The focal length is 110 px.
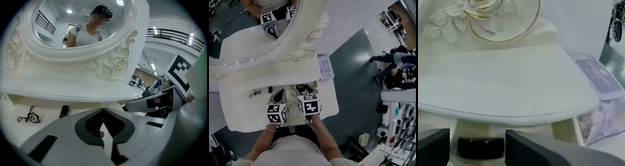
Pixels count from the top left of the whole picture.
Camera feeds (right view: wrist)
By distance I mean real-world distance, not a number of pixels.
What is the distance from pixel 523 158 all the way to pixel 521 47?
166 millimetres

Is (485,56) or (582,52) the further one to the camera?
(582,52)

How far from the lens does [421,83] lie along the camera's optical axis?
130 mm

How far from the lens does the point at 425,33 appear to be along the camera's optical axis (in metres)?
0.149

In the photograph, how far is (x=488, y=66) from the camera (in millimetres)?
165

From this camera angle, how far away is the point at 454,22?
0.151 m

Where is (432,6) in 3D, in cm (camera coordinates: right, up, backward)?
(-13.1, 12.7, -12.3)

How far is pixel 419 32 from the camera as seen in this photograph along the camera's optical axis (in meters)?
0.143

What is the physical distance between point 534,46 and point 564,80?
0.274ft

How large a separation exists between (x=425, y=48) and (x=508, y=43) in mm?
171

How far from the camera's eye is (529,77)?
149mm

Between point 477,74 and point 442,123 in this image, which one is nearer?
point 477,74

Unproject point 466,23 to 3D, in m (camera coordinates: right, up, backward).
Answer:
(-0.082, 0.097, -0.155)

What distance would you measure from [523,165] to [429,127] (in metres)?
0.197

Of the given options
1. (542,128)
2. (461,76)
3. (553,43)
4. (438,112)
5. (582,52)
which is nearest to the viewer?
(438,112)

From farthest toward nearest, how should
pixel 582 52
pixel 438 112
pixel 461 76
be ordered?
pixel 582 52
pixel 461 76
pixel 438 112

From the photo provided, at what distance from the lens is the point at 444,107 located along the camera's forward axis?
10.7 cm

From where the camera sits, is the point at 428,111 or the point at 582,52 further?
the point at 582,52

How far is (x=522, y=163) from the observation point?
85 mm

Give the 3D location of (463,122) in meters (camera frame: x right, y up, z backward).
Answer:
(-0.065, -0.049, -0.121)

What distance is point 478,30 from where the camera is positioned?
0.166 metres

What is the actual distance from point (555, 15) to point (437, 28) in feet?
0.691

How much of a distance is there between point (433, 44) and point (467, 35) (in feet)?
0.253
